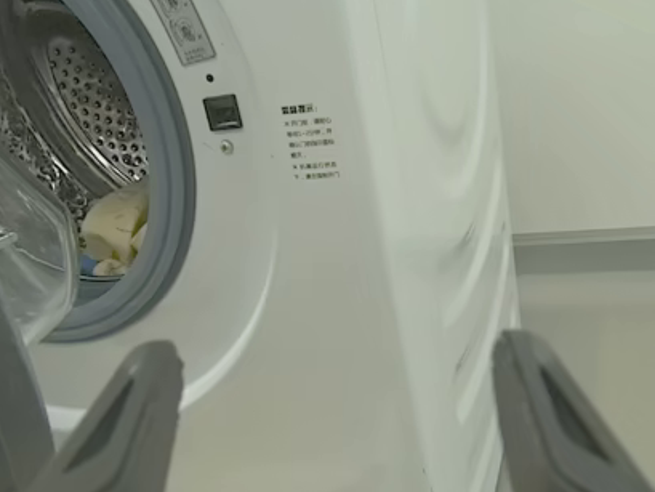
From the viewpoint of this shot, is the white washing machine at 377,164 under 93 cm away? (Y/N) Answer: Y
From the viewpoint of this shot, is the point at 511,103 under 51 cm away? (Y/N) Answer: N
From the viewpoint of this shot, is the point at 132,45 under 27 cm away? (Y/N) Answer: N
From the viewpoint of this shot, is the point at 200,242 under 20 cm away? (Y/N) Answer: N
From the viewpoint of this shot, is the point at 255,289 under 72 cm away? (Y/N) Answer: Y
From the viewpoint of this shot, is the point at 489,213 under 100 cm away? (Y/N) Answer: Y
